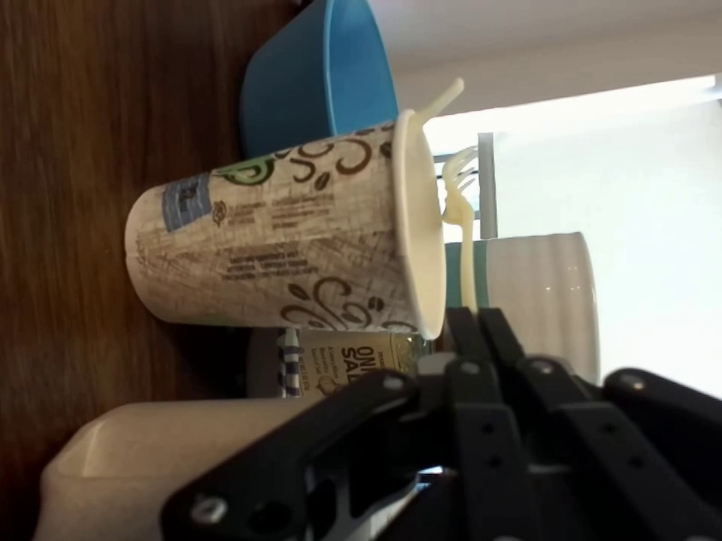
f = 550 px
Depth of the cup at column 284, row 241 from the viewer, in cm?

~19.3 centimetres

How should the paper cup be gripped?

Grip it gently around the sides so that the thin paper doesn't crush.

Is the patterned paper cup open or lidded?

Open

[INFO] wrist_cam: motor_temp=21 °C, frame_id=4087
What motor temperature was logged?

21 °C

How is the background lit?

It is very bright and washed out on the right, while the table side is much darker.

